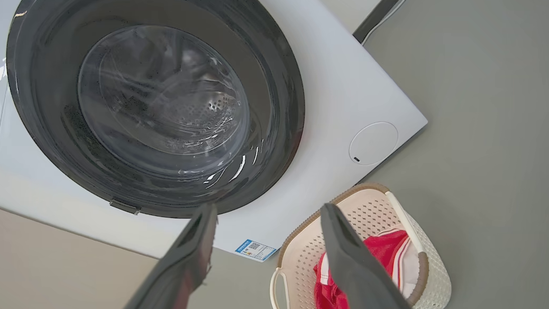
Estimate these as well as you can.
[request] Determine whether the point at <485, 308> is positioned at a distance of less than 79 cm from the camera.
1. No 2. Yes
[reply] 2
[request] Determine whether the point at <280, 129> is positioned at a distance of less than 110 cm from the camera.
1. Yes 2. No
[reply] 1
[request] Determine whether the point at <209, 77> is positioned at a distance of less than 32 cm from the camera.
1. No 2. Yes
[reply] 1
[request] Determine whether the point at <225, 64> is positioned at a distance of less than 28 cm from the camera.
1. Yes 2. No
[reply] 2
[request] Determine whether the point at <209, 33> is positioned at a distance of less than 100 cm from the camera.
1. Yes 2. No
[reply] 1
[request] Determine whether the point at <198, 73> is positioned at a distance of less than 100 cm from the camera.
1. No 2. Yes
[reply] 2
